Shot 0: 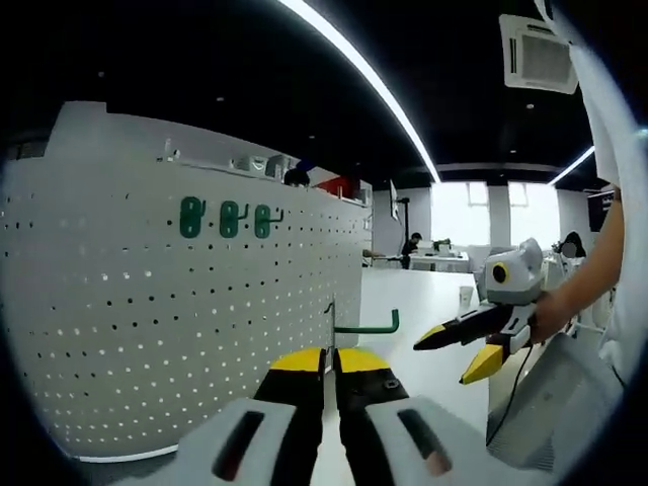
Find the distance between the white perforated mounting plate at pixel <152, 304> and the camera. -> 162mm.
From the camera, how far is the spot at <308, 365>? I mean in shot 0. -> 84mm.
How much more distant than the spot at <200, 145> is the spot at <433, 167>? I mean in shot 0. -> 1743mm.
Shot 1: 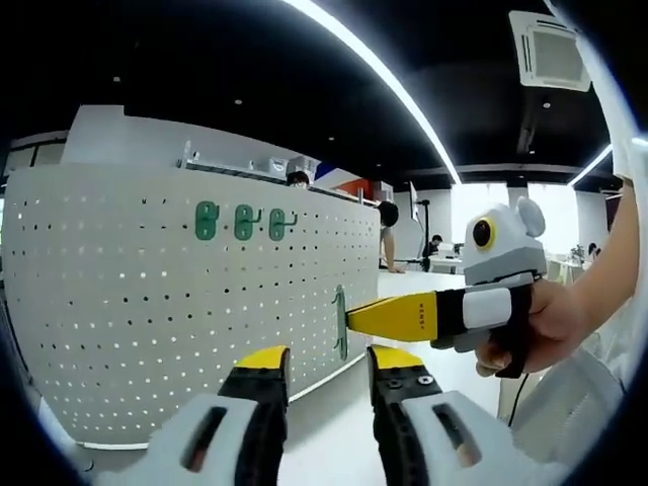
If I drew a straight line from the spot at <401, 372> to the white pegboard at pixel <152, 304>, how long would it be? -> 239mm.
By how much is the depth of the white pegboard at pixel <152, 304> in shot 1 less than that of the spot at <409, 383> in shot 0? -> 188mm.
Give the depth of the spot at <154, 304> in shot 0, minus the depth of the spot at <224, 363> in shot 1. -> -68mm.
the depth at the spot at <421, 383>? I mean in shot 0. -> 348mm.
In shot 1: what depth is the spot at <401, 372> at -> 78mm.
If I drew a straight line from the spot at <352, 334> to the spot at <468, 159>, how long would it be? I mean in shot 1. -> 4962mm.
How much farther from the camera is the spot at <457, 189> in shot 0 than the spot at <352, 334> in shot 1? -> 4361mm.
